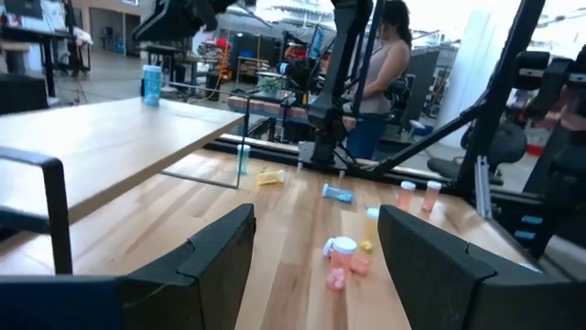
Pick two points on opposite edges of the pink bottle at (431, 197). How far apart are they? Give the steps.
Actual size ≈ 6.3 cm
Opposite edges: (428, 211), (435, 181)
Apparent size = sqrt((435 - 428)^2 + (211 - 181)^2) = 31 px
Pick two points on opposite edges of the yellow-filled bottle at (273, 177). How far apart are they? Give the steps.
Actual size ≈ 5.9 cm
Opposite edges: (257, 179), (284, 176)
Apparent size = sqrt((284 - 257)^2 + (179 - 176)^2) = 27 px
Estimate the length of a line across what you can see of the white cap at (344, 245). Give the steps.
Actual size ≈ 2.6 cm
Opposite edges: (333, 241), (355, 249)
Apparent size = sqrt((355 - 333)^2 + (249 - 241)^2) = 23 px
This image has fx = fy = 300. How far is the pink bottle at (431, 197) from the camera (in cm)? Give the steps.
Distance = focal length * actual size / apparent size = 300 * 6.3 / 31 = 61.0 cm
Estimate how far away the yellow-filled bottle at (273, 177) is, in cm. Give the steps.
Distance = focal length * actual size / apparent size = 300 * 5.9 / 27 = 65.6 cm
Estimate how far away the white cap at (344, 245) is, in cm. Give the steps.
Distance = focal length * actual size / apparent size = 300 * 2.6 / 23 = 33.9 cm
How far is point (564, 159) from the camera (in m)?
0.694
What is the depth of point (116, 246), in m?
0.363
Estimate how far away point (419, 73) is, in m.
2.903
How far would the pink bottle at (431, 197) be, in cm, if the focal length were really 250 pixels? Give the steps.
Distance = focal length * actual size / apparent size = 250 * 6.3 / 31 = 50.8 cm
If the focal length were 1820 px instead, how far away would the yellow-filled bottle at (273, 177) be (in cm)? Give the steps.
Distance = focal length * actual size / apparent size = 1820 * 5.9 / 27 = 397.7 cm
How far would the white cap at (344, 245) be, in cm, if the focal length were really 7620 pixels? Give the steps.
Distance = focal length * actual size / apparent size = 7620 * 2.6 / 23 = 861.4 cm
